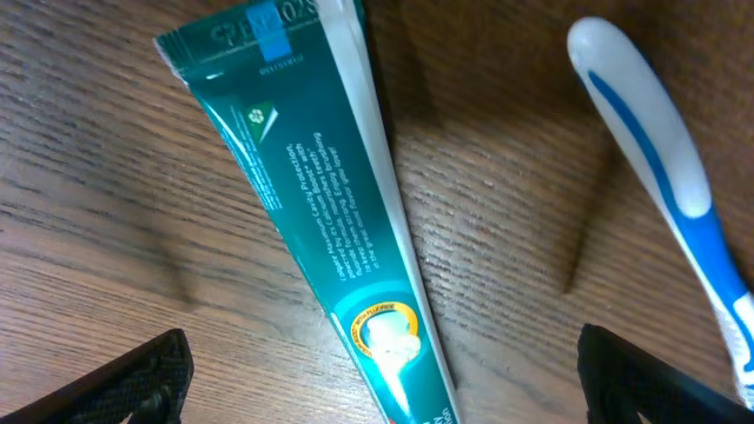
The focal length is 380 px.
finger-to-toothbrush gap (mm) = 77
the toothpaste vert. offset from the gripper axis, wrist cam (mm) = up by 68
depth to the toothpaste (mm) = 65
L/R of the toothpaste w.r.t. gripper = left
